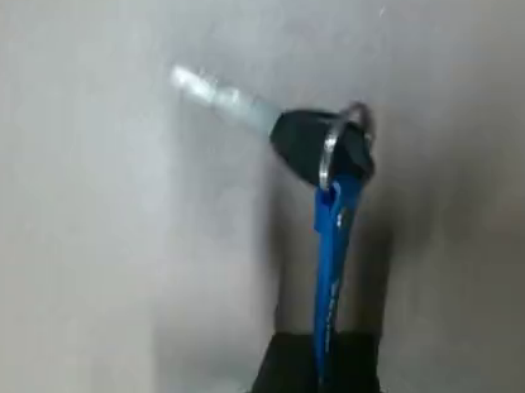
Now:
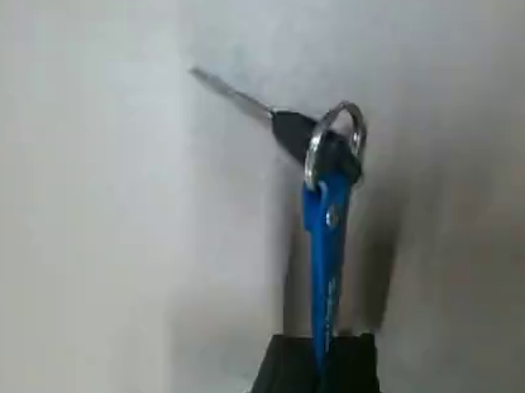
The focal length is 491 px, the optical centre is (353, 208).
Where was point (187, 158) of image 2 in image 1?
[124, 235]
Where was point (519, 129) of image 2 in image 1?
[465, 188]
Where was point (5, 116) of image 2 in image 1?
out of view
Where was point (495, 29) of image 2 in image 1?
[433, 88]
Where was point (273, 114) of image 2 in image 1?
moved
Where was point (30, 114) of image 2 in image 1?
out of view
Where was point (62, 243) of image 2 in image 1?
out of view
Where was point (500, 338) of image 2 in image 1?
out of view
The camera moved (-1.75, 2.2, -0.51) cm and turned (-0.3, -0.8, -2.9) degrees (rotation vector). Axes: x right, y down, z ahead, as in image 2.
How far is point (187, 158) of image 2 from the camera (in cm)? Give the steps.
In image 1: (124, 235)
Lens distortion: small
With the camera's turn undone = (124, 235) rotated by (0.3, 0.8, 2.9) degrees = (131, 221)
Disparity in y = 221 − 158 = 63 px
Pixels from centre = 221 − 208 = 13 px
Depth = (focal length × move down − pixels from centre × move ahead) ÷ disparity = (491 × 2.2 − 13 × (-0.51)) ÷ 63 = (1080.2 − (-6.63)) ÷ 63 = 1086.83 ÷ 63 = 17.3 cm
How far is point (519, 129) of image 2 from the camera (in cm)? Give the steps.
In image 1: (465, 188)
Lens distortion: small
With the camera's turn undone = (465, 188) rotated by (0.3, 0.8, 2.9) degrees = (473, 191)
Disparity in y = 191 − 129 = 62 px
Pixels from centre = 191 − 208 = -17 px
Depth = (focal length × move down − pixels from centre × move ahead) ÷ disparity = (491 × 2.2 − (-17) × (-0.51)) ÷ 62 = (1080.2 − 8.67) ÷ 62 = 1071.53 ÷ 62 = 17.3 cm
